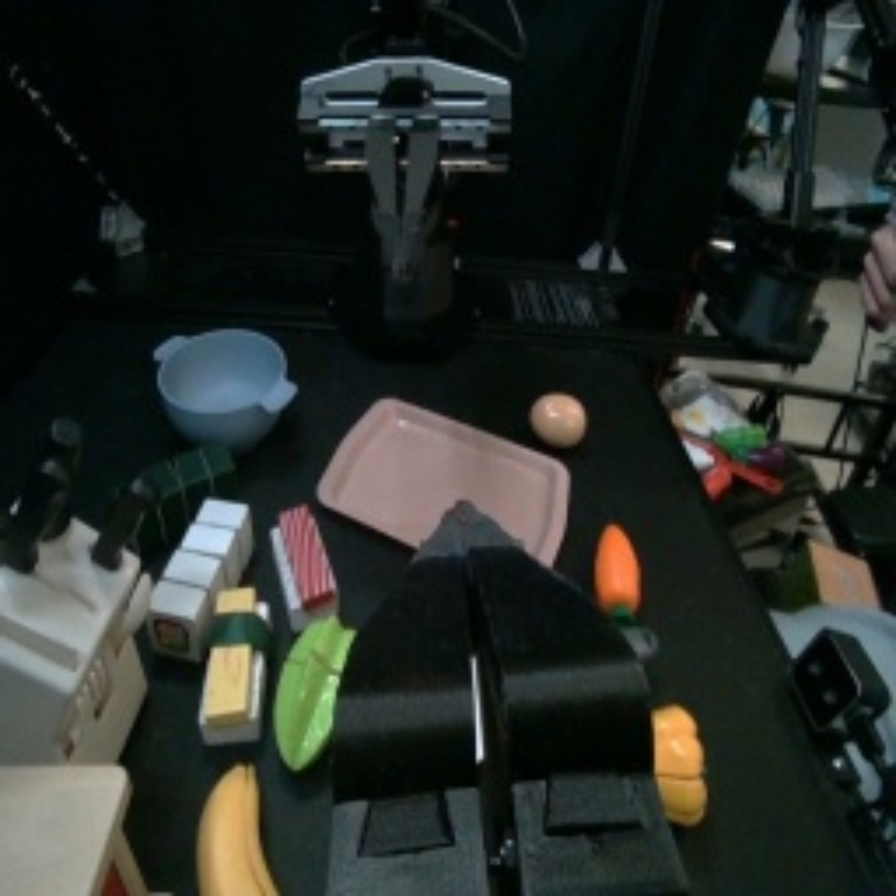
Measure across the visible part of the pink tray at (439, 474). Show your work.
Actual size ≈ 20.8 cm
Opposite edges: (338, 450), (562, 531)
Size in pixels = √((562 - 338)² + (531 - 450)²) = 238 px
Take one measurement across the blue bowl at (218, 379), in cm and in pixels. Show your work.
Actual size ≈ 11.0 cm
Opposite edges: (220, 330), (233, 448)
Size in pixels = √((233 - 220)² + (448 - 330)²) = 119 px
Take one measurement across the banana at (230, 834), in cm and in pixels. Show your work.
Actual size ≈ 3.0 cm
Opposite edges: (197, 840), (255, 830)
Size in pixels = √((255 - 197)² + (840 - 830)²) = 59 px
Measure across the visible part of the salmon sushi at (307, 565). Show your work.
Actual size ≈ 3.8 cm
Opposite edges: (276, 573), (327, 561)
Size in pixels = √((327 - 276)² + (573 - 561)²) = 52 px
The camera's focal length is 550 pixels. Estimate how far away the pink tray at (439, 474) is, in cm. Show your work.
Depth = focal length · actual size / size in pixels = 550 · 20.8 / 238 = 48.1 cm
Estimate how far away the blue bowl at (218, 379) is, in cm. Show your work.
Depth = focal length · actual size / size in pixels = 550 · 11.0 / 119 = 50.8 cm
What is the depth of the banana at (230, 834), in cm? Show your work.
Depth = focal length · actual size / size in pixels = 550 · 3.0 / 59 = 28.0 cm
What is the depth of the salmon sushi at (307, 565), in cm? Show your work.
Depth = focal length · actual size / size in pixels = 550 · 3.8 / 52 = 40.2 cm
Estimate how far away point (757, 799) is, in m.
0.350
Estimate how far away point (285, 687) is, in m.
0.339
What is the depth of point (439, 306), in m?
0.652
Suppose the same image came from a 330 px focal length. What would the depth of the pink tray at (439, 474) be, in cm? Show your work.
Depth = focal length · actual size / size in pixels = 330 · 20.8 / 238 = 28.8 cm
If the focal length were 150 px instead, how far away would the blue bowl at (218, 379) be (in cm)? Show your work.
Depth = focal length · actual size / size in pixels = 150 · 11.0 / 119 = 13.9 cm
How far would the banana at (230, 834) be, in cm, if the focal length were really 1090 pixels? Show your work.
Depth = focal length · actual size / size in pixels = 1090 · 3.0 / 59 = 55.4 cm
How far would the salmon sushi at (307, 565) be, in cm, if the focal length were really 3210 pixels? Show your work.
Depth = focal length · actual size / size in pixels = 3210 · 3.8 / 52 = 234.6 cm
